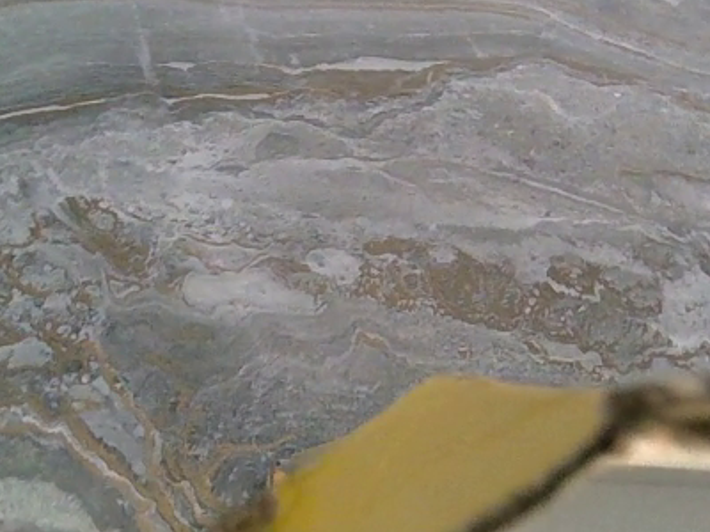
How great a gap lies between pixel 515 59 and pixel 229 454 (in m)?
0.211

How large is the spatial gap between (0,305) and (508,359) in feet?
0.491

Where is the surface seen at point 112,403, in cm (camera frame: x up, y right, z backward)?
(-3.6, -6.3, -17.9)

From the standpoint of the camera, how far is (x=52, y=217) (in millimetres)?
200

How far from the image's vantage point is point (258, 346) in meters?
0.199

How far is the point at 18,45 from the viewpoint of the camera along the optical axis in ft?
0.741

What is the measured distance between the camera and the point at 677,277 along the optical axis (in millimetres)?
269

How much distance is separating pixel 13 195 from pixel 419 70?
0.518 feet

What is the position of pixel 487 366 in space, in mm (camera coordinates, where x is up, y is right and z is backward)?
(-32, 42, -221)

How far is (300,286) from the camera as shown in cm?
21.4

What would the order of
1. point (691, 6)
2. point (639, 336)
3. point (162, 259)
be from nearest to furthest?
point (162, 259)
point (639, 336)
point (691, 6)

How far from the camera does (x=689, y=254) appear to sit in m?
0.278

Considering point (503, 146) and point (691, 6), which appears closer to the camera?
point (503, 146)

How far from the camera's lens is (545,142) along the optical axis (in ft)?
0.929

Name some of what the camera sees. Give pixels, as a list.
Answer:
- paper box [403, 490]

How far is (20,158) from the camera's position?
8.10 inches

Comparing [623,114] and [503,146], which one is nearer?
[503,146]

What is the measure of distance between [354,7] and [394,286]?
0.127 m
